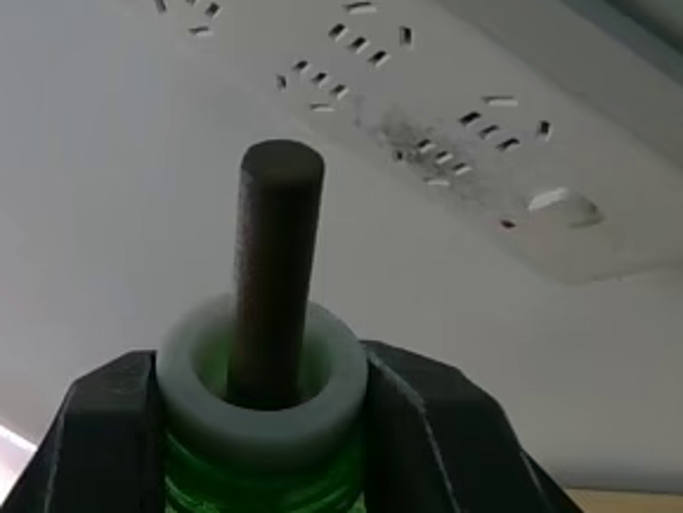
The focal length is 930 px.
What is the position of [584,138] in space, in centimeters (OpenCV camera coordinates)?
(5.6, -2.7, 23.0)

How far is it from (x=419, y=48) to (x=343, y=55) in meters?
0.022

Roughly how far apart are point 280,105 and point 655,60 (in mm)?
99

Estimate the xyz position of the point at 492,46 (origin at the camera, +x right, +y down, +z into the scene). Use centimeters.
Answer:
(3.3, -4.6, 21.5)

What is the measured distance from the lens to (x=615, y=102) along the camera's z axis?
22.2 centimetres

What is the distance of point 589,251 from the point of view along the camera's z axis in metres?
0.272

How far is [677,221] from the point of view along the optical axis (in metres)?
0.244

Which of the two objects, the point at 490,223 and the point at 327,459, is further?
the point at 490,223

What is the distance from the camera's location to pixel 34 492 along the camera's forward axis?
6.9 cm

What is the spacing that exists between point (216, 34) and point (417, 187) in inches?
2.95

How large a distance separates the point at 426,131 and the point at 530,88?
0.038 metres

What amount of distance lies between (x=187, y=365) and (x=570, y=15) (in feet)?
0.521

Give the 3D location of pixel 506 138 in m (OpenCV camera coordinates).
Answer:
(0.040, -0.029, 0.241)

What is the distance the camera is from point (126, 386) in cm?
8.3

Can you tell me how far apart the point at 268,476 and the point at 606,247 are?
196mm

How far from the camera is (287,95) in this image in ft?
0.873

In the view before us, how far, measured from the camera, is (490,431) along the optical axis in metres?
0.079

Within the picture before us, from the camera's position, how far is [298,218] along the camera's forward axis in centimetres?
7.9

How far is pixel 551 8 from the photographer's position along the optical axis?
21.7 centimetres
